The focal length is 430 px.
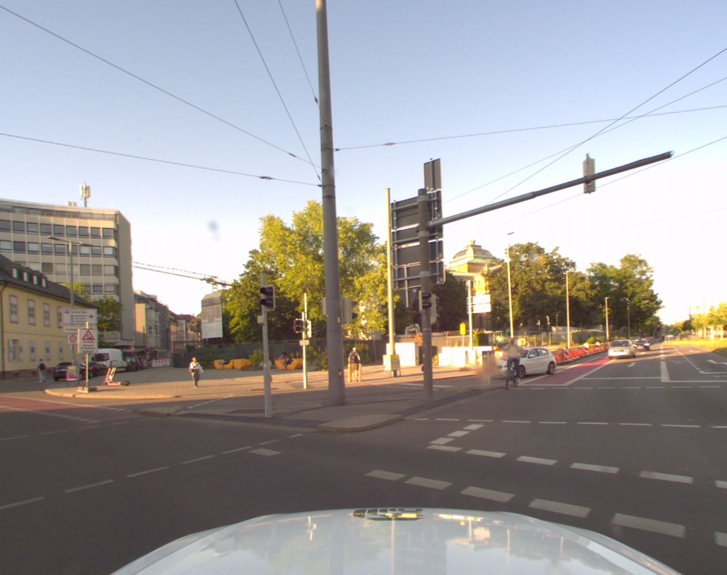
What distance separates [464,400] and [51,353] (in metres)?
54.1

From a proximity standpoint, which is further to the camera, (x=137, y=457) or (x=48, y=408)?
(x=48, y=408)

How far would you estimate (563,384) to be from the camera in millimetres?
15060

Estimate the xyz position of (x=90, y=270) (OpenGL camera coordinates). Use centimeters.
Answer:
(-4677, 258, -7681)

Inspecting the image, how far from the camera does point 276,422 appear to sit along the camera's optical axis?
9.40 meters

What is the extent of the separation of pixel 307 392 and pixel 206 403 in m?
4.23

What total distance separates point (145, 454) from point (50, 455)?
1.80 meters

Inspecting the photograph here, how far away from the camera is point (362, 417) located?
8.78 m

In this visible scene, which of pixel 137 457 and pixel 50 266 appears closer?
pixel 137 457

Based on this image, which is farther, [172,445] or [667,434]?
[172,445]

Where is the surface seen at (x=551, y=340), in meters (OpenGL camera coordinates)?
(29.38, -8.10, -64.58)

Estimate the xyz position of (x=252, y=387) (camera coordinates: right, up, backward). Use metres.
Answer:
(-5.80, -5.24, -22.32)

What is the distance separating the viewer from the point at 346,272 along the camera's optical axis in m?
58.1

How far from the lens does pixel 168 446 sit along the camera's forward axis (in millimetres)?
7332

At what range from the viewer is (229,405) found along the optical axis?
14155 mm

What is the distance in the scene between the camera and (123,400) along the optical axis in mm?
18657

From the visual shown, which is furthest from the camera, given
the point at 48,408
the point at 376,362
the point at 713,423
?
the point at 376,362

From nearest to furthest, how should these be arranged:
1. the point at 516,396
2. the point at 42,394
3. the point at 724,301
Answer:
the point at 516,396 → the point at 42,394 → the point at 724,301

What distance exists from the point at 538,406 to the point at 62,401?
20387 mm

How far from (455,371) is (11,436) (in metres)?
21.3

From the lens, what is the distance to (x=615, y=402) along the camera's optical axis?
32.6ft

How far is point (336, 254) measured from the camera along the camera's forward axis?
13.1 m

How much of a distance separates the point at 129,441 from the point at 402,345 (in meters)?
27.8
